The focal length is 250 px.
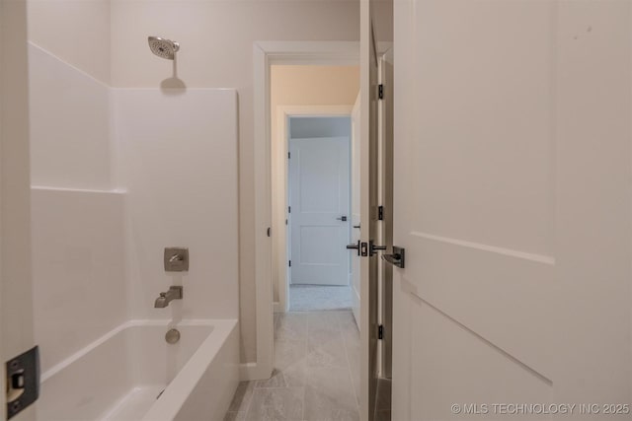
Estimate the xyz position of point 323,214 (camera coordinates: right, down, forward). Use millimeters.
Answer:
(103, 55, 3484)

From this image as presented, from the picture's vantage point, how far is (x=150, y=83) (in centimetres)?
156

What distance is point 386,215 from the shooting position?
1.38 m

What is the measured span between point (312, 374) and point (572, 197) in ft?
5.69

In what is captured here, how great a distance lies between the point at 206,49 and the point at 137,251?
1.34 metres

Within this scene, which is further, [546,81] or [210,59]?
[210,59]

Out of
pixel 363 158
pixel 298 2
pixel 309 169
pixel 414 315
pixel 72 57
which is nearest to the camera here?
pixel 414 315

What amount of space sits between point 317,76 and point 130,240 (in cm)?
214

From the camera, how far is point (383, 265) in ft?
4.88

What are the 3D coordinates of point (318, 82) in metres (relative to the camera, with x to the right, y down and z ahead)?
(0.02, -1.29, 2.51)

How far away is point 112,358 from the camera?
1367 mm

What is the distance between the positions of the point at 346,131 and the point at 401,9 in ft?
9.33

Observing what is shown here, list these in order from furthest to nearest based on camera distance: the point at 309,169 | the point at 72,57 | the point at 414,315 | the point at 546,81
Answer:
the point at 309,169 > the point at 72,57 > the point at 414,315 > the point at 546,81

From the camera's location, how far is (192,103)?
1.55 m

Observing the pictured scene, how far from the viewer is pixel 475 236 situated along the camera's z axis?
58 centimetres

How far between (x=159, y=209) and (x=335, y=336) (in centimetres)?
168

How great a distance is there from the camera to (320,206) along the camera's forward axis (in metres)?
3.48

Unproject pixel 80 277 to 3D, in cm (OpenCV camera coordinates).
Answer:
(-117, 33, 125)

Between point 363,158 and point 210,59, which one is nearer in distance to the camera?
point 363,158

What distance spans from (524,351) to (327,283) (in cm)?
312

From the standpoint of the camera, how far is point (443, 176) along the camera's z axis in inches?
26.7

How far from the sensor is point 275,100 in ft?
8.30

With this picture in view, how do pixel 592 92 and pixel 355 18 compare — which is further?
pixel 355 18
